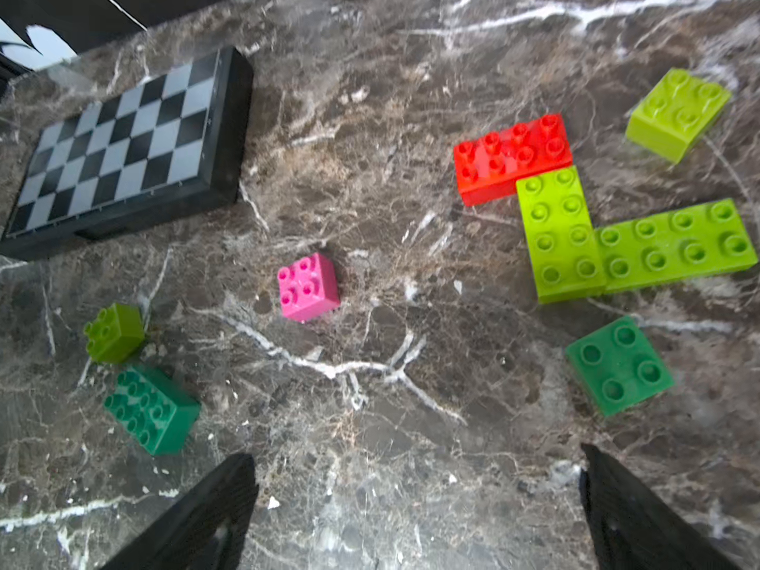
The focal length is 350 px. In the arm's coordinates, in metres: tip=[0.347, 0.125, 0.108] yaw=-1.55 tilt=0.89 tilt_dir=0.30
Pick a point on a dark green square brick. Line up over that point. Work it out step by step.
Dark green square brick: pixel (617, 366)
Where the gripper would land: (479, 444)
Gap right in the image ≈ 0.068 m
Gap up in the image ≈ 0.032 m
Image right, in the arm's axes = (cos(yaw), sin(yaw)) = (cos(-1.55), sin(-1.55)) = (0.021, -1.000)
Image up, in the arm's axes = (-sin(yaw), cos(yaw)) = (1.000, 0.021)
Move = gap right × image right + gap up × image up = 0.068 × (0.021, -1.000) + 0.032 × (1.000, 0.021) = (0.033, -0.067) m
Target = tip + move = (0.347, 0.125) + (0.033, -0.067) = (0.380, 0.058) m
Length of the move = √(0.033² + (-0.067)²) = 0.075 m
Lined up already (within 0.02 m)? 0.075 ≥ 0.02, so no
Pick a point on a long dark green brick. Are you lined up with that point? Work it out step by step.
Long dark green brick: pixel (152, 410)
Where the gripper would land: (479, 444)
Gap right in the image ≈ -0.211 m
Gap up in the image ≈ 0.014 m
Image right, in the arm's axes = (cos(yaw), sin(yaw)) = (cos(-1.55), sin(-1.55)) = (0.021, -1.000)
Image up, in the arm's axes = (-sin(yaw), cos(yaw)) = (1.000, 0.021)
Move = gap right × image right + gap up × image up = -0.211 × (0.021, -1.000) + 0.014 × (1.000, 0.021) = (0.010, 0.211) m
Target = tip + move = (0.347, 0.125) + (0.010, 0.211) = (0.357, 0.336) m
Length of the move = √(0.010² + 0.211²) = 0.211 m
Lined up (within 0.02 m)? 0.211 ≥ 0.02, so no
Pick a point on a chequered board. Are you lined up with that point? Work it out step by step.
Chequered board: pixel (129, 147)
Where the gripper would land: (479, 444)
Gap right in the image ≈ -0.304 m
Gap up in the image ≈ 0.227 m
Image right, in the arm's axes = (cos(yaw), sin(yaw)) = (cos(-1.55), sin(-1.55)) = (0.021, -1.000)
Image up, in the arm's axes = (-sin(yaw), cos(yaw)) = (1.000, 0.021)
Move = gap right × image right + gap up × image up = -0.304 × (0.021, -1.000) + 0.227 × (1.000, 0.021) = (0.221, 0.309) m
Target = tip + move = (0.347, 0.125) + (0.221, 0.309) = (0.568, 0.434) m
Length of the move = √(0.221² + 0.309²) = 0.380 m
Lined up (within 0.02 m)? 0.380 ≥ 0.02, so no
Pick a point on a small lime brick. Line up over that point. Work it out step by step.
Small lime brick: pixel (113, 333)
Where the gripper would land: (479, 444)
Gap right in the image ≈ -0.275 m
Gap up in the image ≈ 0.067 m
Image right, in the arm's axes = (cos(yaw), sin(yaw)) = (cos(-1.55), sin(-1.55)) = (0.021, -1.000)
Image up, in the arm's axes = (-sin(yaw), cos(yaw)) = (1.000, 0.021)
Move = gap right × image right + gap up × image up = -0.275 × (0.021, -1.000) + 0.067 × (1.000, 0.021) = (0.061, 0.276) m
Target = tip + move = (0.347, 0.125) + (0.061, 0.276) = (0.408, 0.401) m
Length of the move = √(0.061² + 0.276²) = 0.283 m
Lined up already (within 0.02 m)? 0.283 ≥ 0.02, so no
